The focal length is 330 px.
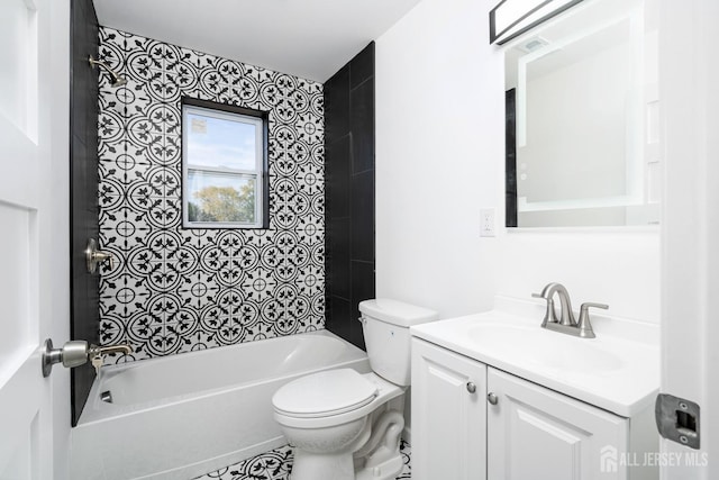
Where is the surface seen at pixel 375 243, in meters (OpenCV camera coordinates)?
(0.11, 0.02, 2.23)

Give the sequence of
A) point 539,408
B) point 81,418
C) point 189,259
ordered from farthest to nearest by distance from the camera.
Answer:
point 189,259 → point 81,418 → point 539,408

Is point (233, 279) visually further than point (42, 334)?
Yes

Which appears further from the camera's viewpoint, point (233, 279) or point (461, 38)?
point (233, 279)

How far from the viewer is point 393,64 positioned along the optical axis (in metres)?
2.04

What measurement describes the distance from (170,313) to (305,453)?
1320mm

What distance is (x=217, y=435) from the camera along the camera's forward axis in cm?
170

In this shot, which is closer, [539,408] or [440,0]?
[539,408]

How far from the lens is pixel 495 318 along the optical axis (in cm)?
131

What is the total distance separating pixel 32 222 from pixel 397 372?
4.90 ft

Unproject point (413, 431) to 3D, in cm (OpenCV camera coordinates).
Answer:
(19, 68, 118)

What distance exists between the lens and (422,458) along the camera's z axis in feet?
3.76

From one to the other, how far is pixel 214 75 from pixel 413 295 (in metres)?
2.04

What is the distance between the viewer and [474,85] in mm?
1516

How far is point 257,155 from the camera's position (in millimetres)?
2615

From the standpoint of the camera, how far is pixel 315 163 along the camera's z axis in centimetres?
274

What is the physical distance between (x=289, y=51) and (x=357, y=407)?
88.7 inches

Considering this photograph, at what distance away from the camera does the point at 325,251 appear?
2.80 metres

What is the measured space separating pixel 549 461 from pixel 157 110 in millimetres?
2610

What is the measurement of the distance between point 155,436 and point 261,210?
1.56m

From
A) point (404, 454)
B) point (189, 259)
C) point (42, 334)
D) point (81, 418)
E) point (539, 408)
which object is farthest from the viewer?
point (189, 259)

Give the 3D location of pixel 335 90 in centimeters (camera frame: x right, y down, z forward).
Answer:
(-19, -119, 264)

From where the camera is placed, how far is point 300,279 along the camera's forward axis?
8.85 ft
